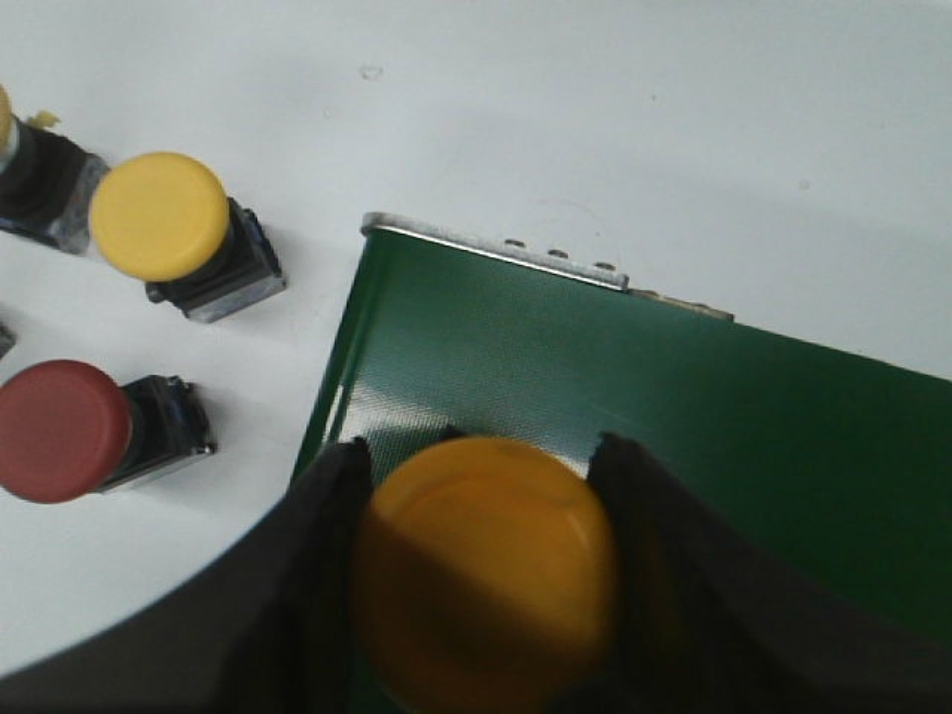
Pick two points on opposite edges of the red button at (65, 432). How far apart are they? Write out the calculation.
Actual size ≈ 3.7 cm
Edges: (65, 360), (65, 500)
Size in the image = 500 − 360 = 140 px
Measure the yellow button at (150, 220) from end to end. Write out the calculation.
Actual size ≈ 3.7 cm
Edges: (98, 247), (221, 186)
Size in the image = √((221 − 98)² + (247 − 186)²) = 137 px
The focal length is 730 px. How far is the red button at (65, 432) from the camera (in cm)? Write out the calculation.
Distance from the camera = focal length × actual size ÷ size in the image = 730 × 3.7 ÷ 140 = 19.3 cm
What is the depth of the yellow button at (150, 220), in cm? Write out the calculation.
Distance from the camera = focal length × actual size ÷ size in the image = 730 × 3.7 ÷ 137 = 19.7 cm
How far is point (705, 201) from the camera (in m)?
0.293
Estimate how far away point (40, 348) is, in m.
0.271
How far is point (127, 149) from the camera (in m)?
0.287
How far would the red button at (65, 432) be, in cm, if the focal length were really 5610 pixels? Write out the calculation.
Distance from the camera = focal length × actual size ÷ size in the image = 5610 × 3.7 ÷ 140 = 148.3 cm
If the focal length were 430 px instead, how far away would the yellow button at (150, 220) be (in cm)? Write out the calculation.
Distance from the camera = focal length × actual size ÷ size in the image = 430 × 3.7 ÷ 137 = 11.6 cm
